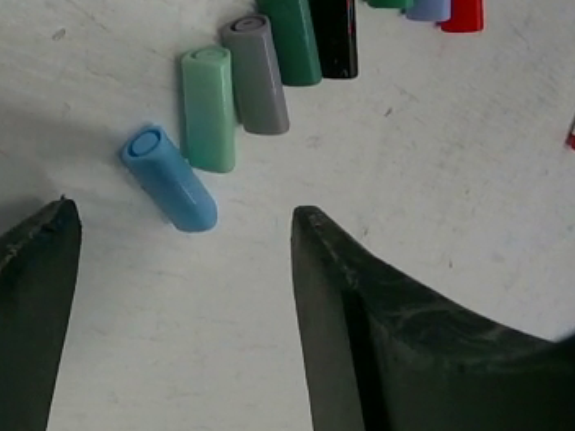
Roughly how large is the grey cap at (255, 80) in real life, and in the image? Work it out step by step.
Real size ≈ 3.0 cm
Edge pixels: (243, 19), (266, 132)
Size in pixels = √((266 - 243)² + (132 - 19)²) = 115 px
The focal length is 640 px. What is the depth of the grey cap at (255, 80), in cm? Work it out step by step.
Distance = focal length · real size / size in pixels = 640 · 3.0 / 115 = 16.7 cm
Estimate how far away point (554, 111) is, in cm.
26.7
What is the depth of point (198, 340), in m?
0.200
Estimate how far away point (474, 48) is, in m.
0.220
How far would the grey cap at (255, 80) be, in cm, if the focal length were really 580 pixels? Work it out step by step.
Distance = focal length · real size / size in pixels = 580 · 3.0 / 115 = 15.1 cm
